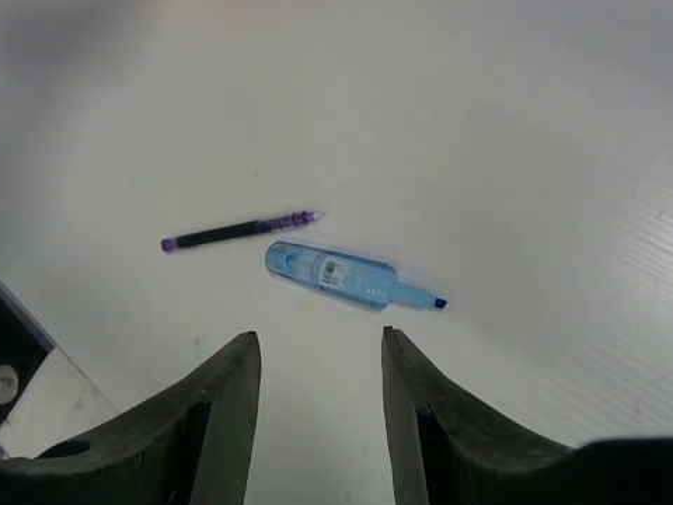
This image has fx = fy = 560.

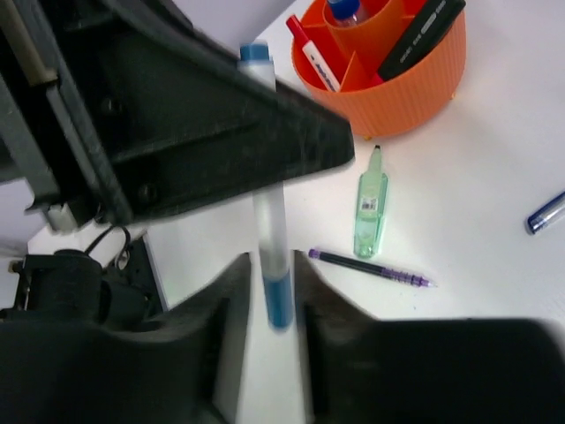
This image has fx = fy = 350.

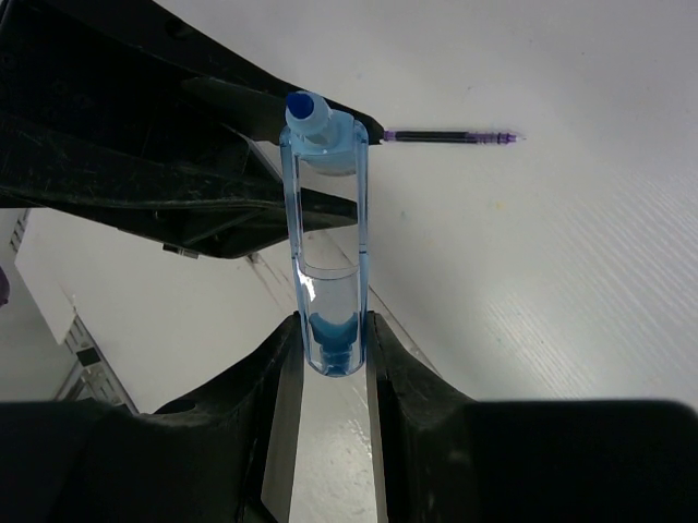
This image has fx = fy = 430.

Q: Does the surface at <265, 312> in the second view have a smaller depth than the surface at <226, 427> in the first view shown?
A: no
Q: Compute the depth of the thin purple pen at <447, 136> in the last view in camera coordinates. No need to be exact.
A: 36 centimetres
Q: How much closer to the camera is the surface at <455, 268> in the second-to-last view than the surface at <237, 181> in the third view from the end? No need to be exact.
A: 9 centimetres
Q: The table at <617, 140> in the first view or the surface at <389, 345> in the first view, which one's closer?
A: the surface at <389, 345> in the first view
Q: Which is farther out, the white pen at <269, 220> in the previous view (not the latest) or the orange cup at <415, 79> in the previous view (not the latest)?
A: the orange cup
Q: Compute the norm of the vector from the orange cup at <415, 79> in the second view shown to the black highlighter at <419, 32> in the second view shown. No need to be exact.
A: 3 centimetres
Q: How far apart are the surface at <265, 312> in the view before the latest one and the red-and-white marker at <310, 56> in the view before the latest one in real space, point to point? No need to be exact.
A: 26 centimetres
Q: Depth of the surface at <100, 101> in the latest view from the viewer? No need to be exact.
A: 15 centimetres
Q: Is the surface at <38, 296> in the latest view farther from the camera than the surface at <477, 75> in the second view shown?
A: yes
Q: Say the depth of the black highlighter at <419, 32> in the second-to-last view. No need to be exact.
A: 25 centimetres
